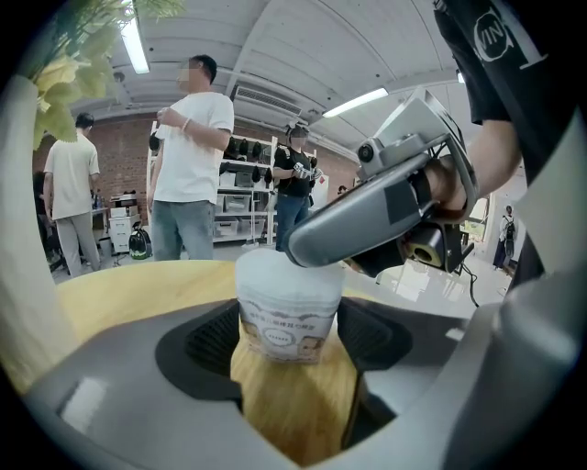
> Where in the image can you see a white shirt? Don't guess: give none if it isn't shown.
x=188, y=156
